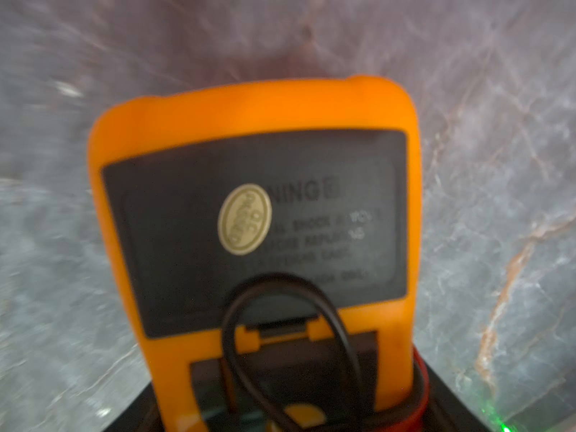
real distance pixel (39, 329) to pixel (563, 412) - 280 mm
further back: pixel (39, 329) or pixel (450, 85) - pixel (39, 329)
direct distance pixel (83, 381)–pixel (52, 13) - 141 mm
